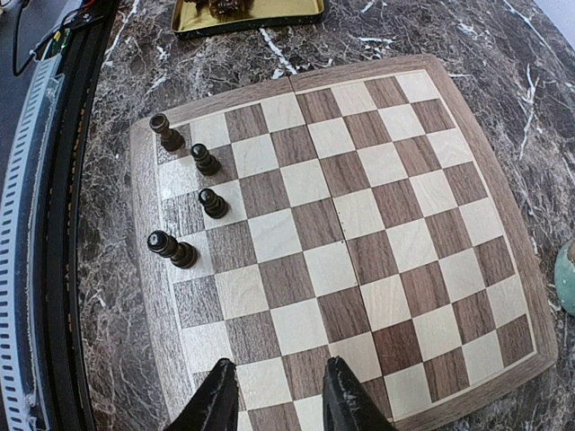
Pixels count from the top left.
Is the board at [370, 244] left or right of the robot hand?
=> Right.
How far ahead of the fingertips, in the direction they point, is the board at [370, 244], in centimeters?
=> 10.5 cm.
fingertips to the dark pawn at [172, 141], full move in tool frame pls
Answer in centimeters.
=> Left: 8.1 cm / up: 4.4 cm / forward: 16.0 cm.
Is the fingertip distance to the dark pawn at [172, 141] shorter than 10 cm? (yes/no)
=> No.
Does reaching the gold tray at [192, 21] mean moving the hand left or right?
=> Left.
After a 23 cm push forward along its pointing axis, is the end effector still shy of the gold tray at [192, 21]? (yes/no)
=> Yes.
